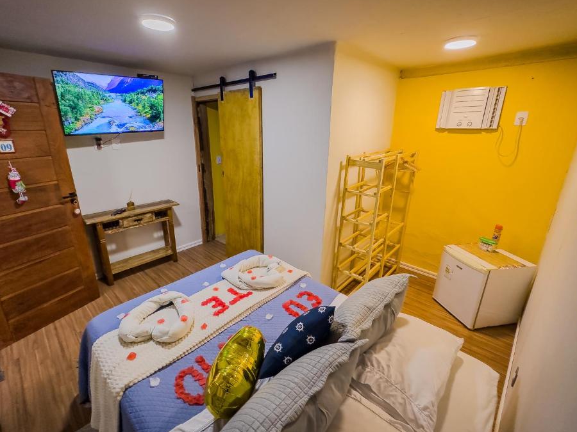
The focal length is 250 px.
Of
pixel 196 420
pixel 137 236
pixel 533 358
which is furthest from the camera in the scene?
pixel 137 236

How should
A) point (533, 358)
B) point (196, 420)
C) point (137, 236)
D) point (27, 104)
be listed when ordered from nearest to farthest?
point (196, 420), point (533, 358), point (27, 104), point (137, 236)

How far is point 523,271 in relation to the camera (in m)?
2.27

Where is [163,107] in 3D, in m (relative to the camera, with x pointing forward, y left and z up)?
(2.90, 1.50, 1.30)

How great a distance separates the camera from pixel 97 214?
2.74 m

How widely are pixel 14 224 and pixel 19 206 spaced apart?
15cm

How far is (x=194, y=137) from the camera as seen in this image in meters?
3.51

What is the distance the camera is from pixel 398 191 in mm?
3174

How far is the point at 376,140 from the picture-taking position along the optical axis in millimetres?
2873

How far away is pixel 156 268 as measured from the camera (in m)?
3.24

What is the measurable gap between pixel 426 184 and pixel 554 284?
1.83 meters

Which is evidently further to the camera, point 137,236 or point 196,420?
point 137,236

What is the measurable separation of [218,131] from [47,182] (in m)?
2.27

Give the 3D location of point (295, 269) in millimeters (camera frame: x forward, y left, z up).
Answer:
(2036, -48, -420)

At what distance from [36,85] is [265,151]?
199 centimetres

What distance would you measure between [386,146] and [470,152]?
834 millimetres

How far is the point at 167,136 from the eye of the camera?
3219 millimetres

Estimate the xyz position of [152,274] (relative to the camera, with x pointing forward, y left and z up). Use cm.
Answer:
(308, 169, -73)

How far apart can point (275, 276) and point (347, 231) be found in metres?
1.24

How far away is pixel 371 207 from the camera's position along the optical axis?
306 cm

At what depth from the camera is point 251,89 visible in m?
2.55

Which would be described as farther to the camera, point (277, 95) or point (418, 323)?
point (277, 95)

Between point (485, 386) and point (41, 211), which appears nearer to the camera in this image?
point (485, 386)
